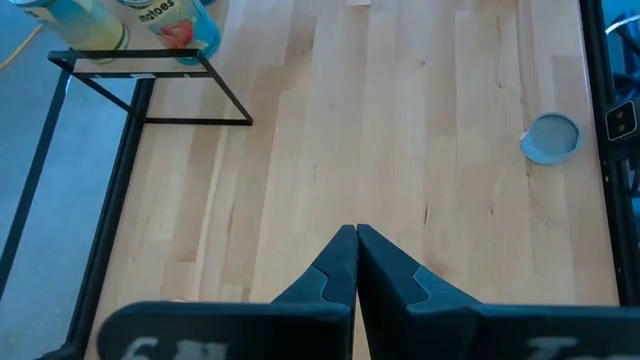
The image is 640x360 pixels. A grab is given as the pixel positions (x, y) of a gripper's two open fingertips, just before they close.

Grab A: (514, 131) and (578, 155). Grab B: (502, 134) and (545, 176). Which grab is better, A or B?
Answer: A

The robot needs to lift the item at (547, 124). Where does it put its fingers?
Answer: [[522, 120], [569, 164]]

